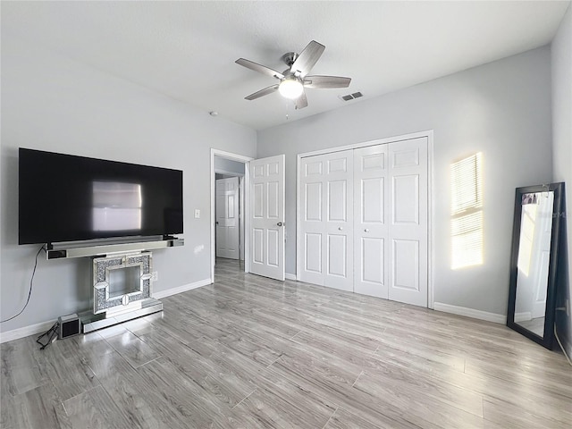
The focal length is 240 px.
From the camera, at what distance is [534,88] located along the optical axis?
8.03 ft

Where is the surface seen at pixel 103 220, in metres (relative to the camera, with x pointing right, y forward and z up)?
(-1.96, 2.58, -0.06)

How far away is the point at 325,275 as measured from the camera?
395 cm

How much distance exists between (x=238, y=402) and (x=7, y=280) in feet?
8.11

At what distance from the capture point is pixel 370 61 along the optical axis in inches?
104

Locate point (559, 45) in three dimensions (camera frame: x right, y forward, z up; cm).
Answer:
(245, 216, 152)

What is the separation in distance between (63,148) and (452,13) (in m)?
3.92

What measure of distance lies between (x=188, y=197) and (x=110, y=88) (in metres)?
1.61

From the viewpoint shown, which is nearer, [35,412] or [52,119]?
[35,412]

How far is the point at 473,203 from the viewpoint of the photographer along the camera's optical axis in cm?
276

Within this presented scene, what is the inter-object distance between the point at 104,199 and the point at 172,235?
109 cm

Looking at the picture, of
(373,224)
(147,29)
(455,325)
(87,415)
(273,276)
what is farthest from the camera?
(273,276)

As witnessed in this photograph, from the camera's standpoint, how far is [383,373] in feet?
5.91

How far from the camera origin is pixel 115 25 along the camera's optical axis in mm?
2131

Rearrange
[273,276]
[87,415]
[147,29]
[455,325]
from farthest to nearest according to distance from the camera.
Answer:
[273,276] > [455,325] > [147,29] > [87,415]

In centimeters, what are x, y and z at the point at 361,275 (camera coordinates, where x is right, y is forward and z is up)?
(112, 358, -91)

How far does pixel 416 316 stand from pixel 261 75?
338 cm

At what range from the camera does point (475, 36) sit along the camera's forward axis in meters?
2.25

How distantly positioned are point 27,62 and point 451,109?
455 cm

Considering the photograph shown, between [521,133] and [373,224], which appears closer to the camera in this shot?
[521,133]

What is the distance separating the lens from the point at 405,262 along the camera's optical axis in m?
3.22

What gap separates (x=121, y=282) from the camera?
2984 millimetres
